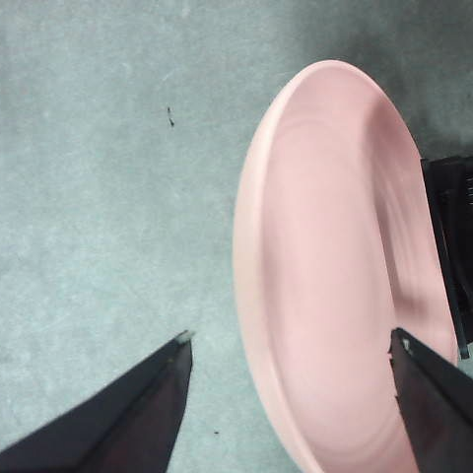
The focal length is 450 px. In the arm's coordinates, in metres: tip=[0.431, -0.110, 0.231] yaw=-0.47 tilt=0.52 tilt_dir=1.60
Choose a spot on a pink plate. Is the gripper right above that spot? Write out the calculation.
Pink plate: pixel (329, 266)
Where the gripper would land: (351, 315)
Offset right in the picture ~ -0.009 m
Offset up in the picture ~ 0.024 m
Picture right, in the arm's axes = (cos(yaw), sin(yaw)) = (cos(-0.47), sin(-0.47)) = (0.892, -0.453)
Picture up, in the arm's axes = (-sin(yaw), cos(yaw)) = (0.453, 0.892)
Move = offset right * picture right + offset up * picture up = -0.009 * (0.892, -0.453) + 0.024 * (0.453, 0.892) = (0.003, 0.025) m
Goal = tip + move = (0.431, -0.110) + (0.003, 0.025) = (0.434, -0.085) m
Distance to move = sqrt(0.003**2 + 0.025**2) = 0.025 m
Lined up (within 0.02 m)? 0.025 >= 0.02, so no
